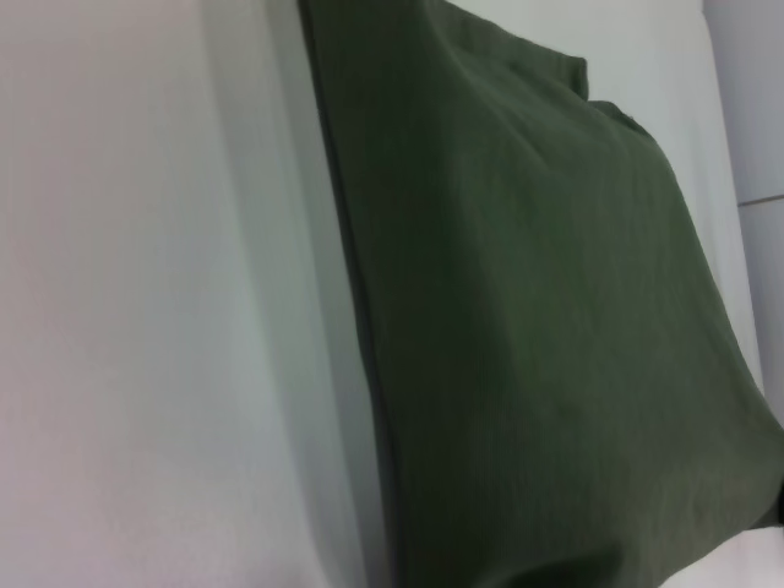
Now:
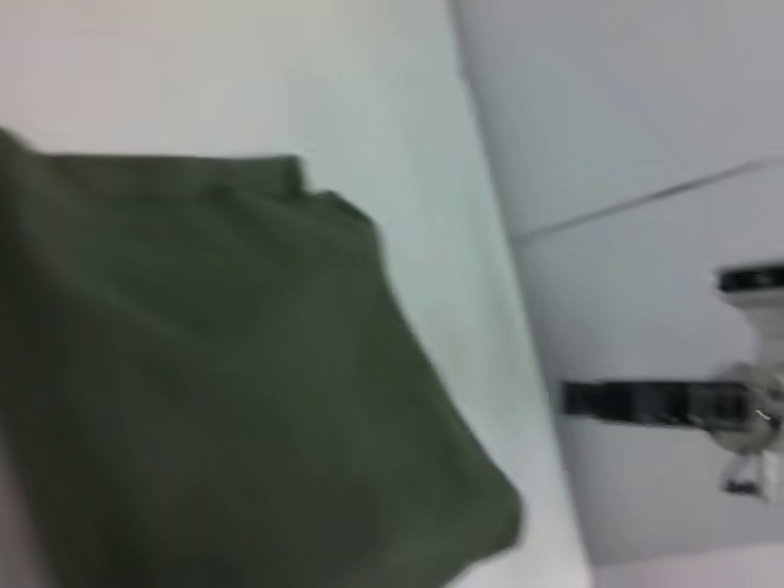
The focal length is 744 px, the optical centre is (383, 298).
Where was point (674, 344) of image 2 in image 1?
out of view
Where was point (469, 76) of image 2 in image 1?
[716, 23]
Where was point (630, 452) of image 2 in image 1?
out of view
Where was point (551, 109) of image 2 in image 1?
out of view
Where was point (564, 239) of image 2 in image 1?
out of view
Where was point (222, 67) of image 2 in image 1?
out of view
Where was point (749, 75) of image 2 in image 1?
out of view
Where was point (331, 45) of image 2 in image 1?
out of view
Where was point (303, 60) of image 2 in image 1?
out of view
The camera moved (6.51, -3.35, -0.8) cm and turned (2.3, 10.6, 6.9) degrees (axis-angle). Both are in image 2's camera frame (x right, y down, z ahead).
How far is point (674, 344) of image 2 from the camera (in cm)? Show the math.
In image 1: out of view, so can't triangulate
Depth by eye ≈ 79.5 cm
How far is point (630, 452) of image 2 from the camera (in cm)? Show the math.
In image 1: out of view, so can't triangulate
Depth by eye ≈ 81.7 cm
